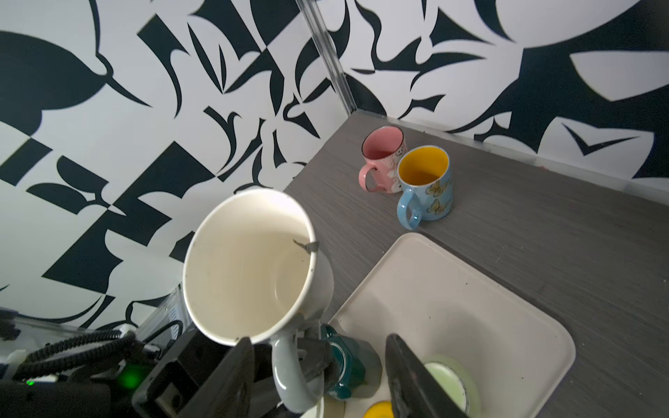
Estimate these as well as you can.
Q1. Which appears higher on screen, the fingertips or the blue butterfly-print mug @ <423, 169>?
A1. The blue butterfly-print mug @ <423, 169>.

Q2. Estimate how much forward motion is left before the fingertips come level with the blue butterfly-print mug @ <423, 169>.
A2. 370 mm.

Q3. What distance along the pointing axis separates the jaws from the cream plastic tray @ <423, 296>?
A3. 242 mm.

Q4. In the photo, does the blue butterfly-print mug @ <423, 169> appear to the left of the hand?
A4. No.

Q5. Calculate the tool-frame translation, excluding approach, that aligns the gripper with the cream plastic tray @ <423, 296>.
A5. 175 mm right, 219 mm down.

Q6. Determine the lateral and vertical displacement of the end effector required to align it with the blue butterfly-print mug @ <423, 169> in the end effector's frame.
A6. 189 mm right, 44 mm down.

